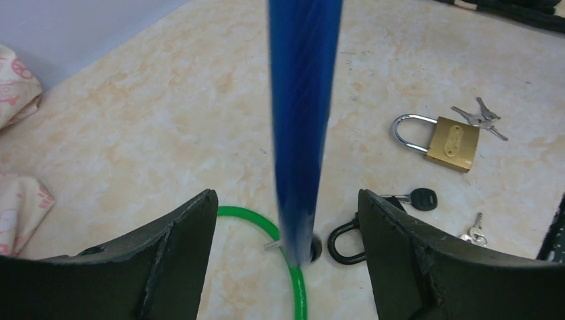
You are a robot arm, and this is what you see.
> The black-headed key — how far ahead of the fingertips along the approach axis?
94 millimeters
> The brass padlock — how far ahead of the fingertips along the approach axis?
149 millimeters
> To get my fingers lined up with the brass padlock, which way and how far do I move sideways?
197 millimeters right
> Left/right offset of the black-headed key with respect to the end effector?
151 millimeters right
